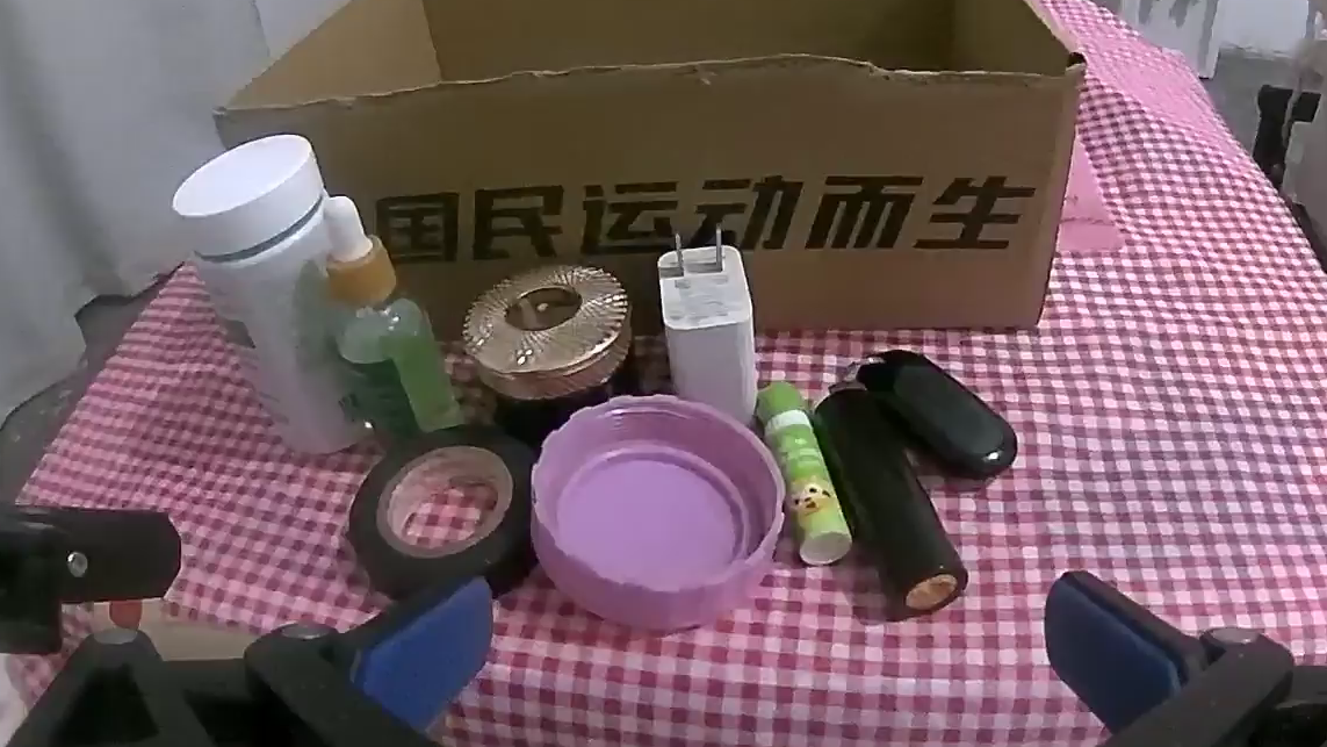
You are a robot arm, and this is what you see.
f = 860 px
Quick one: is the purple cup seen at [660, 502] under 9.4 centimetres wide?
Yes
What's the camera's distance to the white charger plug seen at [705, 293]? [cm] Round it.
Its depth is about 27 centimetres.
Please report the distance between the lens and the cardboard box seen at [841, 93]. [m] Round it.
Close to 0.25 metres.
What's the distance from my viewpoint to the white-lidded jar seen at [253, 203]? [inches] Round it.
About 9 inches.
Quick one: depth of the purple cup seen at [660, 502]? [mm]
I'd estimate 260 millimetres.
